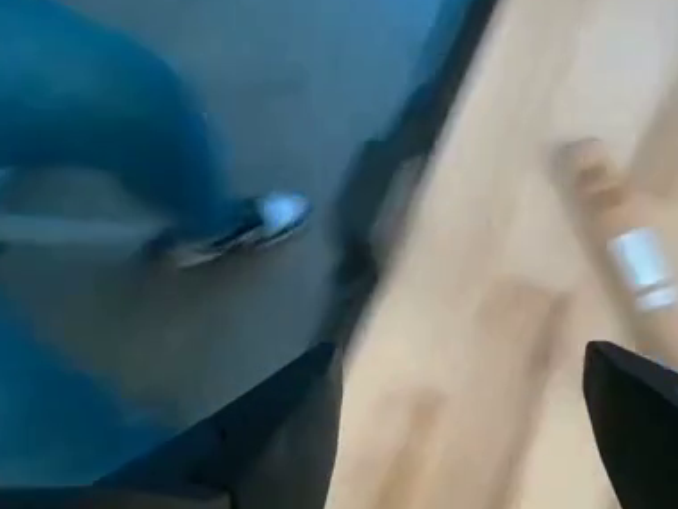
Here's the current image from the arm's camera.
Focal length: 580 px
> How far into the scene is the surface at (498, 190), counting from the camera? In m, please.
0.308 meters.
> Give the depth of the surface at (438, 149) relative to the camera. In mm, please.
It's roughly 321 millimeters from the lens.
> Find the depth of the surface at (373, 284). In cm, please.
29.2 centimeters.
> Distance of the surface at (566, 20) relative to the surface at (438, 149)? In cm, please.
About 12.5 centimeters apart.
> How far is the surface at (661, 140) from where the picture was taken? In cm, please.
Estimated at 31.0 centimeters.
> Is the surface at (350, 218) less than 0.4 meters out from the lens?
yep
